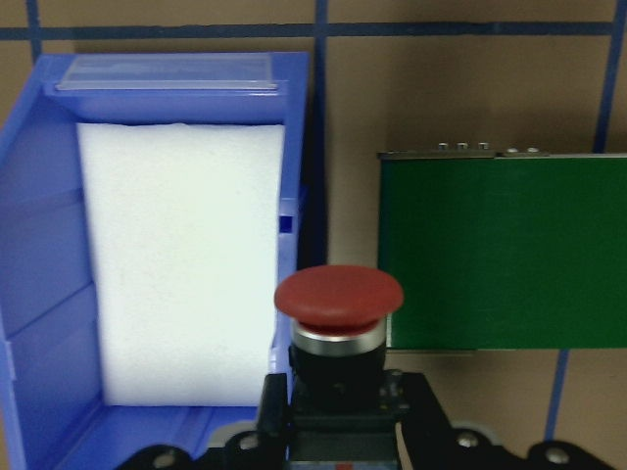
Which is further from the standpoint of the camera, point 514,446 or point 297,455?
point 514,446

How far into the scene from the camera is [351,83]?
0.382 metres

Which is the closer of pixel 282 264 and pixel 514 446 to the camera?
pixel 282 264

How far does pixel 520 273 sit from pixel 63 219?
1.170ft

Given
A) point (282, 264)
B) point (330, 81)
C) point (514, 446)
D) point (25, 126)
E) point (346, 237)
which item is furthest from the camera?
point (514, 446)

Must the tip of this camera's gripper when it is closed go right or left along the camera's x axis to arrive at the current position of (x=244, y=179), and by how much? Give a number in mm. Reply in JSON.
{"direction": "left", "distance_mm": 71}

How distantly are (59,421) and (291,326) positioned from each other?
0.313 metres

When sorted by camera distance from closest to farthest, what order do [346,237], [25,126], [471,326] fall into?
[25,126]
[471,326]
[346,237]

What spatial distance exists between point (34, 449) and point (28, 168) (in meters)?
0.203

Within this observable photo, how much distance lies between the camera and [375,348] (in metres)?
0.138

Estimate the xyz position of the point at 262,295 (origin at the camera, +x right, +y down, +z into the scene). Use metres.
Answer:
(-0.047, 0.051, 0.397)

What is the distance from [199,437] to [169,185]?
21.6 centimetres

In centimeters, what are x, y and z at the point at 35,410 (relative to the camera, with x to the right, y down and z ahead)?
(-20.4, 12.6, 32.9)

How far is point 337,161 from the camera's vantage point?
398mm

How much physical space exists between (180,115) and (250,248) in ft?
0.395

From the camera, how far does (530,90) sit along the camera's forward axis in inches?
14.93

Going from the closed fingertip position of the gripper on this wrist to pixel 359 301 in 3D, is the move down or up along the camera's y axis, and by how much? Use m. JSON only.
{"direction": "up", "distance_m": 0.038}

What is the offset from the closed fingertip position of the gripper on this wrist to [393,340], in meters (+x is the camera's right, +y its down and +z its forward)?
(0.049, 0.025, 0.202)

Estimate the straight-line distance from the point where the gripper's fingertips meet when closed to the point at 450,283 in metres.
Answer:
0.212

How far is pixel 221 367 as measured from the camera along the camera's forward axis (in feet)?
1.361

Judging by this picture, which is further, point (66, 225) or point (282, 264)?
point (66, 225)

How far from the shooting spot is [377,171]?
400 mm

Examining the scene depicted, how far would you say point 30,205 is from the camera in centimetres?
31.8

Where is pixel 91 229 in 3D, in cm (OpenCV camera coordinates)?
(-19.1, -0.6, 38.7)

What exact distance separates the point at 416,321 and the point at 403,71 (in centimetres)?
20.5

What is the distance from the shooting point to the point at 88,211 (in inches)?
15.08

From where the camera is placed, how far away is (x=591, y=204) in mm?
332
